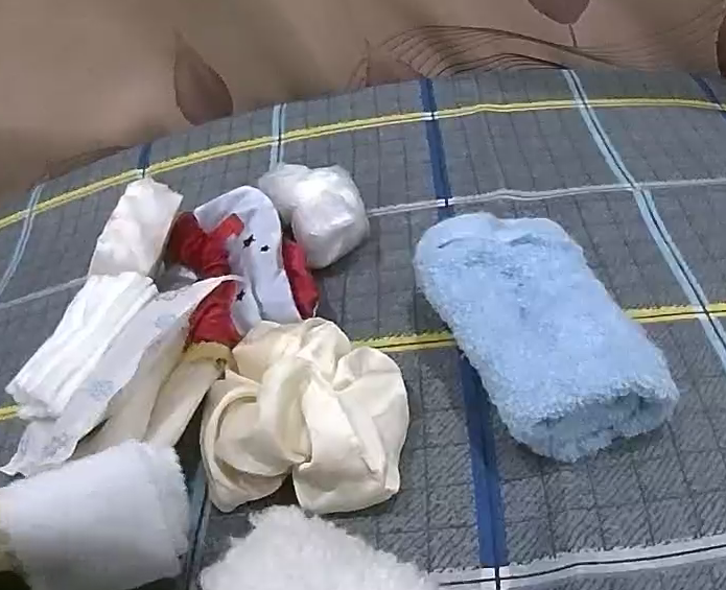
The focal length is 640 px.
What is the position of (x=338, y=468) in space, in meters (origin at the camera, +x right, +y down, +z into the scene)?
(-0.008, 0.053, 0.194)

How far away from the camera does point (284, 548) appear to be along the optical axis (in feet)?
0.367

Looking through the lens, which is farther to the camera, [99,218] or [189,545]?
[99,218]

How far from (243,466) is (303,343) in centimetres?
5.5

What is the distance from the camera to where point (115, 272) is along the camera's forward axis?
266 millimetres

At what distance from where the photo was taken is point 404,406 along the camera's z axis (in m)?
0.232

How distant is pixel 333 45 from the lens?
0.454m

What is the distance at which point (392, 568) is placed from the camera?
110 millimetres

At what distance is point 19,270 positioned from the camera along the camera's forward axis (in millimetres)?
427

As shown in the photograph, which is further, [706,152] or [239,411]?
[706,152]

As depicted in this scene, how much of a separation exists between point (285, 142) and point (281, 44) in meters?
0.080

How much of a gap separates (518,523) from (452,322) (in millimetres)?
76

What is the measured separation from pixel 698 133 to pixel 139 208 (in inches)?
13.29

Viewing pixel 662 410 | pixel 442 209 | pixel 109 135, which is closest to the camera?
pixel 662 410

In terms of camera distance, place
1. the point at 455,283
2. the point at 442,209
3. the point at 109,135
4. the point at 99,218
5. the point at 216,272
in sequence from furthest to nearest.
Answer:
the point at 109,135 > the point at 99,218 > the point at 442,209 > the point at 216,272 > the point at 455,283

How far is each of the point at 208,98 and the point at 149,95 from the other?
0.154 feet

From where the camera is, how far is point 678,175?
0.340 m

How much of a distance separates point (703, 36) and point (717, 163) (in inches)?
6.57

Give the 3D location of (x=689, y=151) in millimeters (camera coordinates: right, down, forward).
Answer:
(197, -100, 360)

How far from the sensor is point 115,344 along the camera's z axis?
8.54 inches

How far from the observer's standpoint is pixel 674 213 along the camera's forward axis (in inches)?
12.26

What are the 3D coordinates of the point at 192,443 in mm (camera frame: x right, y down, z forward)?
(-66, 55, 239)

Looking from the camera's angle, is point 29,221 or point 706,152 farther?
point 29,221
